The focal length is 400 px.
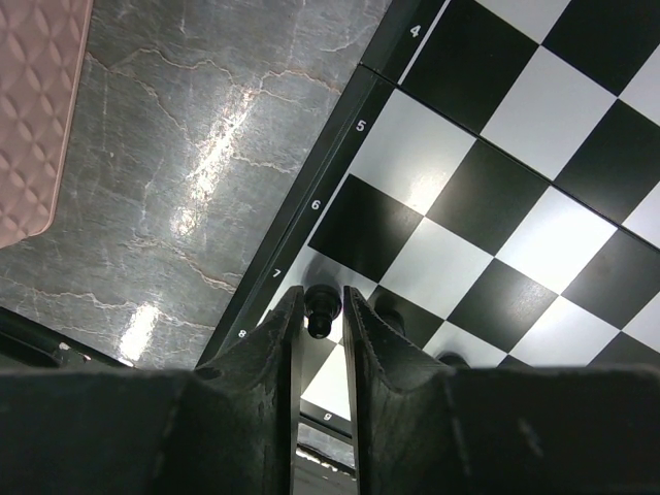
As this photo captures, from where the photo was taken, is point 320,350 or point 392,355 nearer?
point 392,355

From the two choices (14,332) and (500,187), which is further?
(14,332)

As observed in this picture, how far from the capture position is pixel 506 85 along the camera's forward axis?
129 mm

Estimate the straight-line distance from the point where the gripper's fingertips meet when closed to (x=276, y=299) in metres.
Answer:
0.021

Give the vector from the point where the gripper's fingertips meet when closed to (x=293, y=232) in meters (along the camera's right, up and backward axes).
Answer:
(-0.011, 0.024, -0.001)

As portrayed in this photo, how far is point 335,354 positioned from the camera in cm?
16.8

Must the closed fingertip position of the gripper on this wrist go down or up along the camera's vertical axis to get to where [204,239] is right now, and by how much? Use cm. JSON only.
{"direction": "up", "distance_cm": 2.2}

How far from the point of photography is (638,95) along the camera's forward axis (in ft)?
0.422

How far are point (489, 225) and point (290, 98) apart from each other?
3.40 inches

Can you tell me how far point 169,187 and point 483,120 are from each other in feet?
0.395

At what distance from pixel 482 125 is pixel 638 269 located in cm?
8.3

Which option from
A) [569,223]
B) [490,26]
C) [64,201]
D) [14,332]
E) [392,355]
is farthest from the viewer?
[14,332]

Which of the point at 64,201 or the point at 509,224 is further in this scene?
the point at 64,201

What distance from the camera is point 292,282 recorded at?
157 mm

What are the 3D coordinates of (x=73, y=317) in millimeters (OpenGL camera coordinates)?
(-118, -32, -186)

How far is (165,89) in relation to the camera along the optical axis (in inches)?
5.87

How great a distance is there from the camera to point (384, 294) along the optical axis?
0.516 ft

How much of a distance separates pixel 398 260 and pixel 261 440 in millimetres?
105

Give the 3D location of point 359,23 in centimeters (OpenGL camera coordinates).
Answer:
(1.1, 7.8, -13.9)

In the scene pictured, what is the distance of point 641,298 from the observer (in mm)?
154

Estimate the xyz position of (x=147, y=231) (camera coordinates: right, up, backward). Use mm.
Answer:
(-76, 7, -169)

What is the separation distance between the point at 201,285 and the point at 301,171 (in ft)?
0.236

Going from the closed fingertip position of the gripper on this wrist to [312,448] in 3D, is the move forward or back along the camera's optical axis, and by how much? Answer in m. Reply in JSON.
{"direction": "forward", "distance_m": 0.060}

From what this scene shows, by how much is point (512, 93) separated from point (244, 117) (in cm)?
9.4

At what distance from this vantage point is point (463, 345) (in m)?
0.164

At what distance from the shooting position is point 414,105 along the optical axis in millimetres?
133

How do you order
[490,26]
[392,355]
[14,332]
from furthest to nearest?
[14,332]
[490,26]
[392,355]
